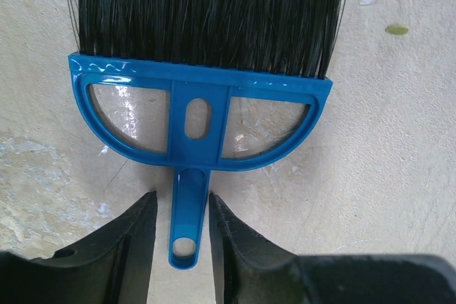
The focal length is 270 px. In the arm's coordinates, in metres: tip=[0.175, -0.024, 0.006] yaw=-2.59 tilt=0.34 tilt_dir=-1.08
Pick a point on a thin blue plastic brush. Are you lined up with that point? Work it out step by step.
Thin blue plastic brush: pixel (195, 82)
Where the gripper would land: (182, 199)
Gap right in the picture ≈ 0.007 m
Gap up in the picture ≈ 0.065 m
Picture right, in the arm's axes = (cos(yaw), sin(yaw)) = (cos(-2.59), sin(-2.59)) = (-0.852, -0.524)
Picture up, in the arm's axes = (-sin(yaw), cos(yaw)) = (0.524, -0.852)
Move = gap right × picture right + gap up × picture up = 0.007 × (-0.852, -0.524) + 0.065 × (0.524, -0.852) = (0.028, -0.059) m
Target = tip + move = (0.175, -0.024) + (0.028, -0.059) = (0.203, -0.083) m
Length of the move = √(0.028² + (-0.059)²) = 0.065 m
Lined up (within 0.02 m)? 0.065 ≥ 0.02, so no
